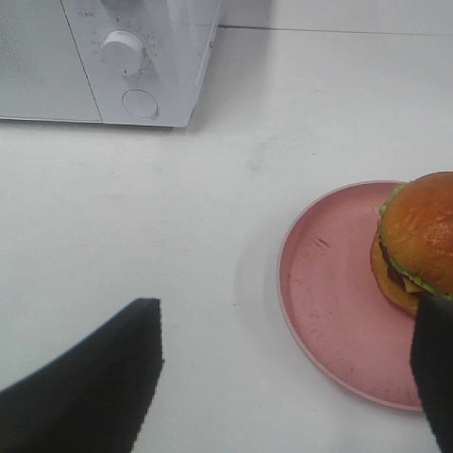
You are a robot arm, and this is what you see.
side shift to align with the round pink plate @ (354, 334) - right 5.7 centimeters
side shift to align with the burger - right 11.4 centimeters
side shift to align with the round button @ (140, 103) - left 14.7 centimeters
